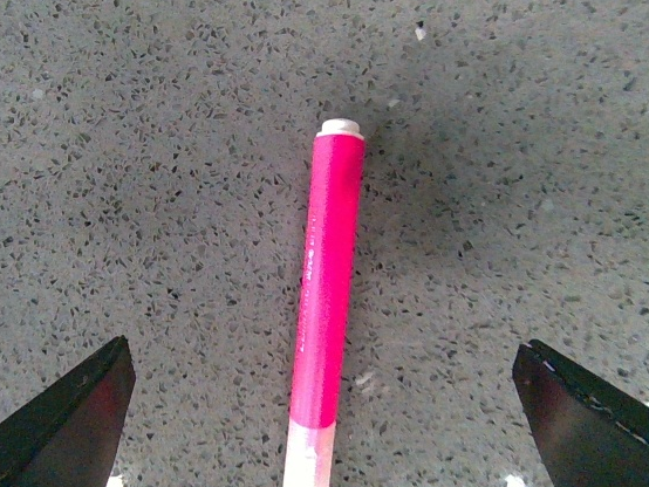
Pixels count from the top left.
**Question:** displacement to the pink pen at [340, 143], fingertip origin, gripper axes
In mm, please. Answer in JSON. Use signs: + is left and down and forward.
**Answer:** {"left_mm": -11, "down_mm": -27, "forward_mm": 60}

